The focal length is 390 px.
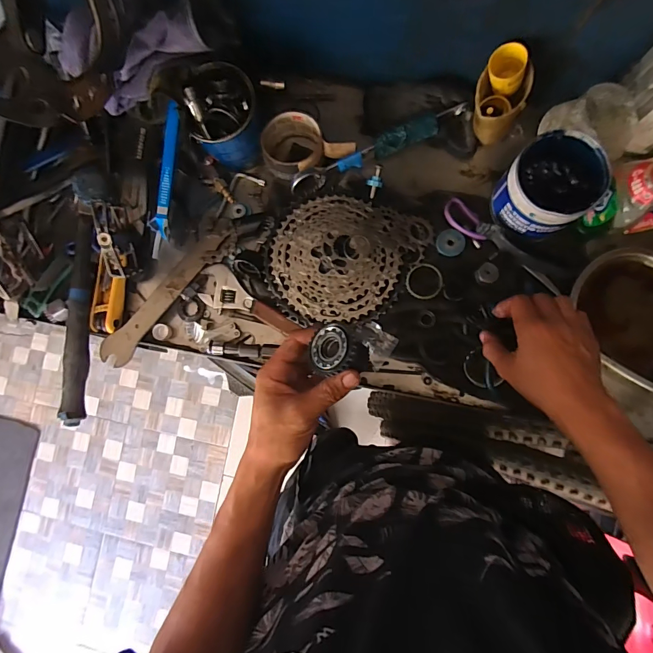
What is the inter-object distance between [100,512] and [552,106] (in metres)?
1.736

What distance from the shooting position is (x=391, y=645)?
0.216 m

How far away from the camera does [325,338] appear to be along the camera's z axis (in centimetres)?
35.1

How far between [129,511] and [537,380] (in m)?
1.512

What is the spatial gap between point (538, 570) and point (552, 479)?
0.429 meters

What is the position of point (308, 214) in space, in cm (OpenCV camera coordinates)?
(-2.5, -15.5, 54.1)

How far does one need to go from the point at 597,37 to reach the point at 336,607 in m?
0.593

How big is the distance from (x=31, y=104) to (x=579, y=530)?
54.4 centimetres

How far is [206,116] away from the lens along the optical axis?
19.57 inches

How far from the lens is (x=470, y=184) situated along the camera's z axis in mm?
546

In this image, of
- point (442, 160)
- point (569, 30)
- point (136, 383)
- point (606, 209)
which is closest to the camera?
point (569, 30)

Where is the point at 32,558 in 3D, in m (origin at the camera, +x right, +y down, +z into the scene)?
(-1.071, 0.845, 1.424)

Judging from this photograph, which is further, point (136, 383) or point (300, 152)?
point (136, 383)

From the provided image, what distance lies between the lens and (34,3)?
0.141 meters

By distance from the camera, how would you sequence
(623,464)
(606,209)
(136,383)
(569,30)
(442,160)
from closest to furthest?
(623,464) < (569,30) < (606,209) < (442,160) < (136,383)

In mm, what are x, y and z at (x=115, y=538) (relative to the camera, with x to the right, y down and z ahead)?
(-767, 769, 1420)

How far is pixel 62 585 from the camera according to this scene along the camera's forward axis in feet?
4.645

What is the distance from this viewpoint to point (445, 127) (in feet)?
1.791

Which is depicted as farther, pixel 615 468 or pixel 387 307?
pixel 387 307

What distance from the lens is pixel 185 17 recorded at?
16.85 inches

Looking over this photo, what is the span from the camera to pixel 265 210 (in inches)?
22.37

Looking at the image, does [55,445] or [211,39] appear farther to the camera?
[55,445]
